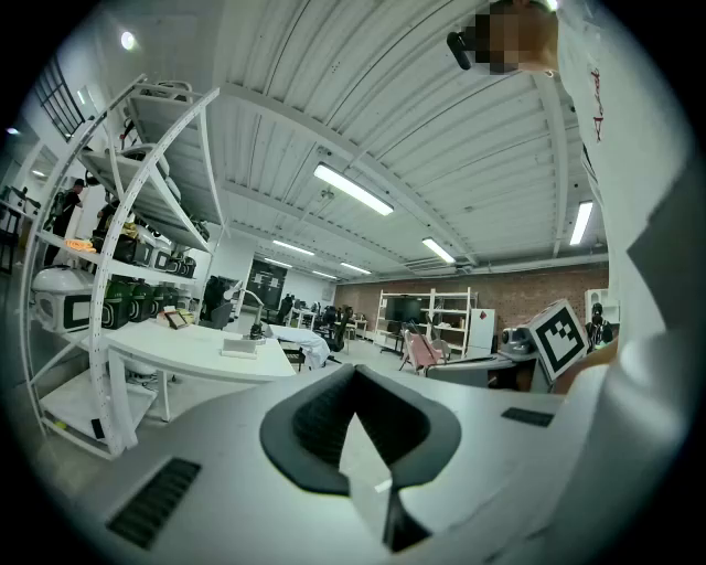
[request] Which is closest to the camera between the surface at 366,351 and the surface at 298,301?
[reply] Should be the surface at 366,351.
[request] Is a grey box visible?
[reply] yes
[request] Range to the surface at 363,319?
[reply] It's roughly 5.84 meters from the lens.
